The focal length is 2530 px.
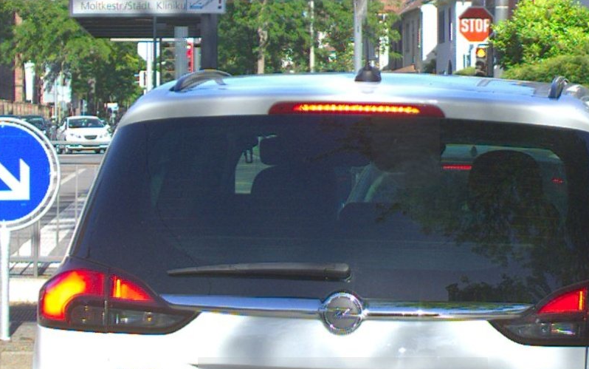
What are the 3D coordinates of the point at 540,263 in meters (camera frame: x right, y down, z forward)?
(0.60, 0.19, 6.20)

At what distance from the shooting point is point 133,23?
35.0m

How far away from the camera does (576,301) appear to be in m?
6.20

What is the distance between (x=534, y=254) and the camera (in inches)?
246

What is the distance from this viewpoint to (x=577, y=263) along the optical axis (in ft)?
20.2

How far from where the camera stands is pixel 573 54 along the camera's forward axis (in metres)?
57.3

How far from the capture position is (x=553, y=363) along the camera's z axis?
20.3 feet

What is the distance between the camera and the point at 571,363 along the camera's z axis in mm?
6208

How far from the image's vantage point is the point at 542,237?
6225 millimetres

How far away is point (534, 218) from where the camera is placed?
20.5 feet
